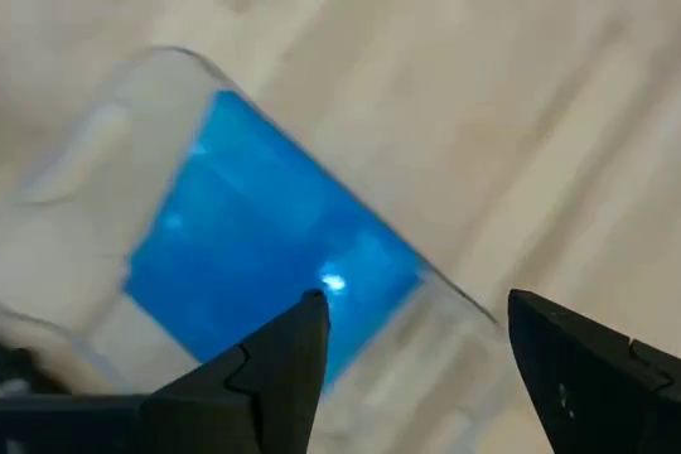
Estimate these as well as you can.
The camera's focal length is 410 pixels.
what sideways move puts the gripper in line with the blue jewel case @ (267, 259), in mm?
left by 96 mm
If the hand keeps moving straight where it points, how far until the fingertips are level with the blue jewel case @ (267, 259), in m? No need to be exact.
0.19 m
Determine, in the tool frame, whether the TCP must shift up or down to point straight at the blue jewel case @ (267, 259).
down
